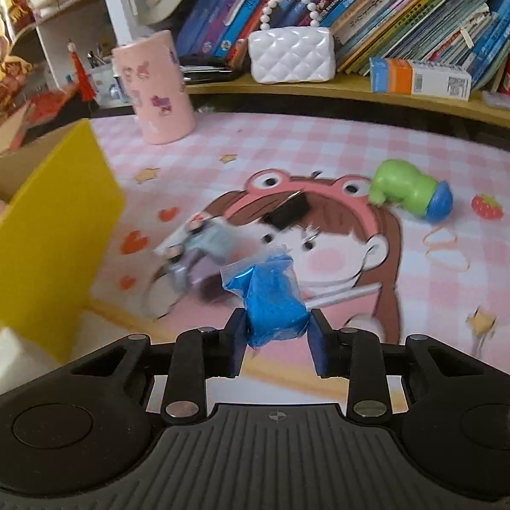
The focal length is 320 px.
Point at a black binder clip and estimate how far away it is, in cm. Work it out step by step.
Location: (287, 212)
Edge pixels: (270, 225), (307, 199)
Apparent span = sqrt((307 - 270)^2 + (225 - 199)^2) = 45 px
True span ≈ 4.1 cm
Distance from the camera = focal length * true span / apparent span = 320 * 4.1 / 45 = 29.2 cm
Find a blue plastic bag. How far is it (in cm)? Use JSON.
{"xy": [273, 294], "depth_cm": 13.4}
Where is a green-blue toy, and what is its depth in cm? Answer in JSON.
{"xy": [411, 191], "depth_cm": 25.6}
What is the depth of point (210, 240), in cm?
23.5
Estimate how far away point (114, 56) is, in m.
0.350
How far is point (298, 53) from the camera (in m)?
0.397
